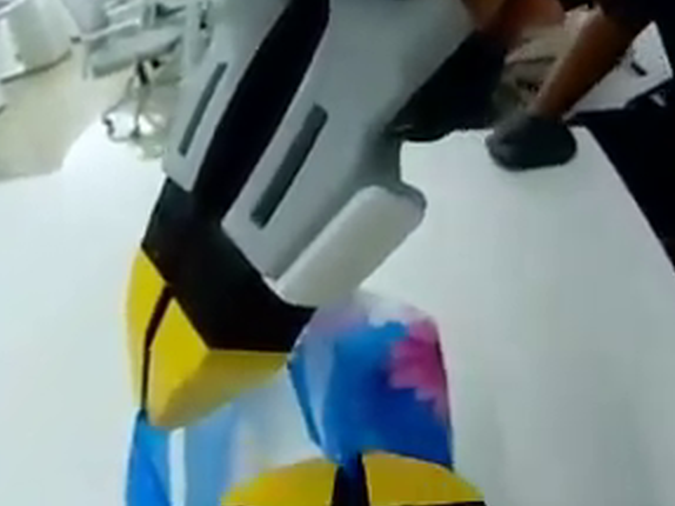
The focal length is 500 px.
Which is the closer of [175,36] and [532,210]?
[532,210]

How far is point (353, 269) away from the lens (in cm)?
9.9

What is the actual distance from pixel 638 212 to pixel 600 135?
486 millimetres

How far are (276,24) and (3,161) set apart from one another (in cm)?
307.7

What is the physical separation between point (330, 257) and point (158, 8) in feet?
9.346

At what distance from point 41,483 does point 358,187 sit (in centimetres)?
31.6

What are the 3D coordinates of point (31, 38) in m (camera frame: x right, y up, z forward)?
(-2.662, 1.809, 3.405)

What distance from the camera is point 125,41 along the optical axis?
2.276m

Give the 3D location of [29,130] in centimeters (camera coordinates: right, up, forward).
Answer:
(-200.0, 76.7, 269.6)

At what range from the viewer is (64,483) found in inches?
10.42

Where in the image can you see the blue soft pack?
(379, 370)

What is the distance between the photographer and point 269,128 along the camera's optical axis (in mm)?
121

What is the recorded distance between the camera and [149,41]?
2.272 metres

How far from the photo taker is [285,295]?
98mm

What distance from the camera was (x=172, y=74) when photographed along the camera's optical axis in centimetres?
249.2

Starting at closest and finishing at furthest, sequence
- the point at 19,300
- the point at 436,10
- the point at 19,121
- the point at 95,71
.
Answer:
the point at 436,10 → the point at 19,300 → the point at 95,71 → the point at 19,121

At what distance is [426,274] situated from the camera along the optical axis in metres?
0.367

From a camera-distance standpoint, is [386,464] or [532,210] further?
[532,210]
